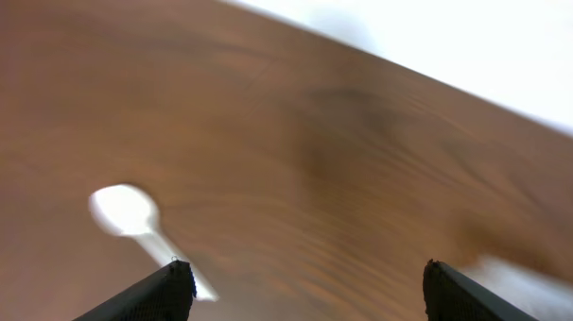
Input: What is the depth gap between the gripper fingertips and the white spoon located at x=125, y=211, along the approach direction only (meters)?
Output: 0.219 meters
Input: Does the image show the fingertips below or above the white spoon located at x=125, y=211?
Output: below
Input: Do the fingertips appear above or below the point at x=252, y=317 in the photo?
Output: above
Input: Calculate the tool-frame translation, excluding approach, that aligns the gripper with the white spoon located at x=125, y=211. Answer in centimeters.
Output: left by 20.4 centimeters, down by 12.2 centimeters
